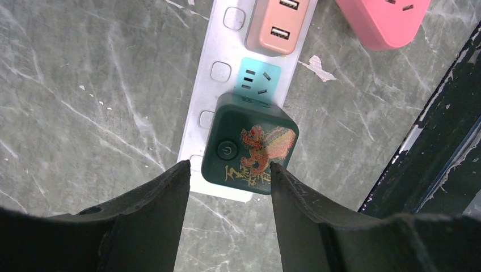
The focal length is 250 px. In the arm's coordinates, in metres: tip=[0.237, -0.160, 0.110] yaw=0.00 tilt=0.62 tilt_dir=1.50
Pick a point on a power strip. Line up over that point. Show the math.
Power strip: at (227, 62)
Where the gripper would land: (229, 159)
Error right in the image ≈ -0.001 m
Error up in the image ≈ 0.063 m
Image right, in the arm's axes = (cos(yaw), sin(yaw)) = (cos(0.00), sin(0.00)) = (1.000, 0.000)
Image up, in the arm's axes = (-sin(yaw), cos(yaw)) = (0.000, 1.000)
Move = error right × image right + error up × image up = -0.001 × (1.000, 0.000) + 0.063 × (0.000, 1.000) = (-0.001, 0.063) m
Target = tip + move = (0.237, -0.160) + (-0.001, 0.063) = (0.236, -0.097) m
Distance to move = √((-0.001)² + 0.063²) = 0.063 m
Lined up already (within 0.02 m)? 0.063 ≥ 0.02, so no
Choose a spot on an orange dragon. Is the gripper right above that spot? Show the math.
Orange dragon: at (269, 145)
Where the gripper would land: (229, 159)
Error right in the image ≈ 0.026 m
Error up in the image ≈ 0.009 m
Image right, in the arm's axes = (cos(yaw), sin(yaw)) = (cos(0.00), sin(0.00)) = (1.000, 0.000)
Image up, in the arm's axes = (-sin(yaw), cos(yaw)) = (0.000, 1.000)
Move = error right × image right + error up × image up = 0.026 × (1.000, 0.000) + 0.009 × (0.000, 1.000) = (0.026, 0.009) m
Target = tip + move = (0.237, -0.160) + (0.026, 0.009) = (0.263, -0.151) m
Distance to move = √(0.026² + 0.009²) = 0.028 m
Lined up (within 0.02 m)? 0.028 ≥ 0.02, so no
